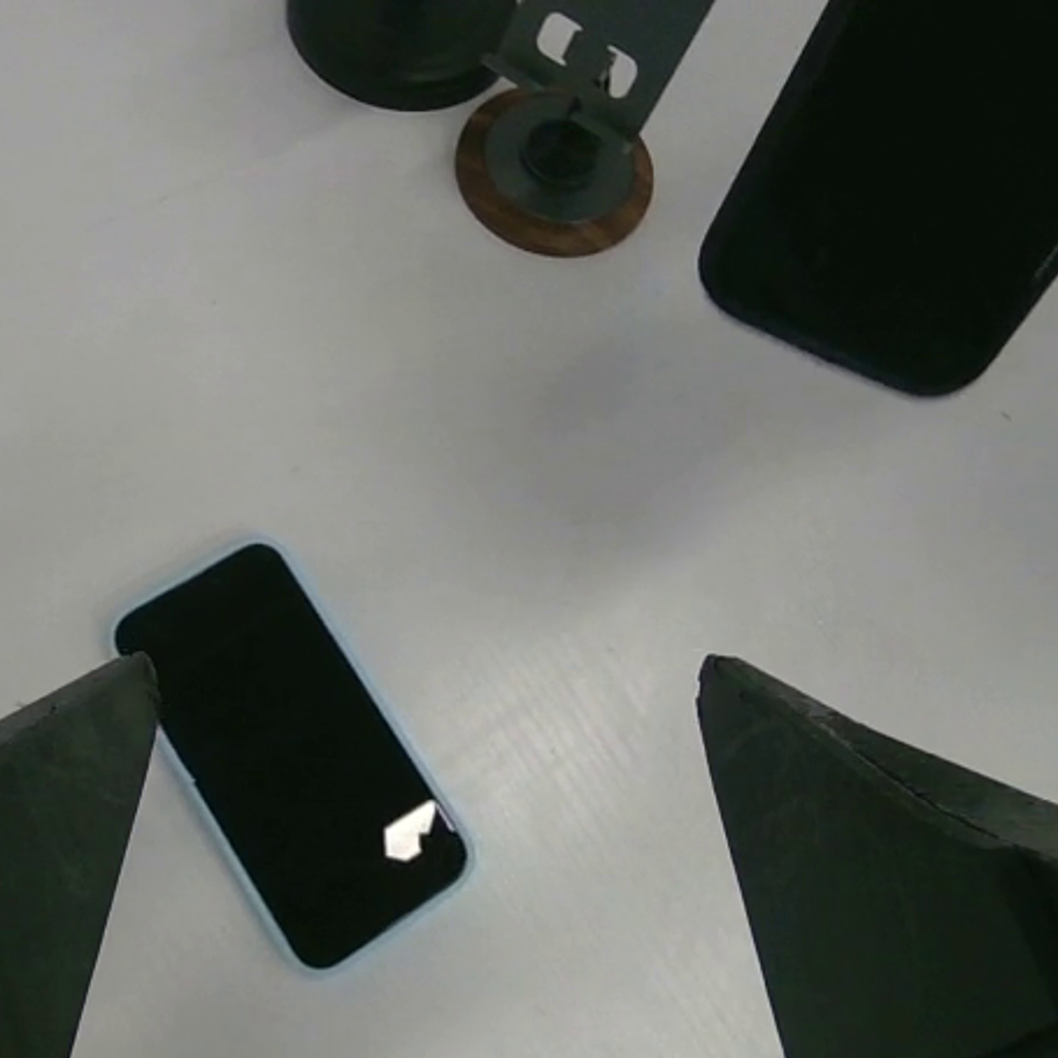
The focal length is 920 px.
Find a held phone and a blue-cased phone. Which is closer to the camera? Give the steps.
Held phone: at (931, 175), depth: about 19.3 cm
Blue-cased phone: at (291, 749), depth: about 32.7 cm
Depths: 19.3 < 32.7
Closer: held phone
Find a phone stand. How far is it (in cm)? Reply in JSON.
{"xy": [554, 166], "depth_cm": 40.9}
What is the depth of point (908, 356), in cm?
21.4
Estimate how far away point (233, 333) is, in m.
0.380
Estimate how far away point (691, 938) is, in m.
0.332
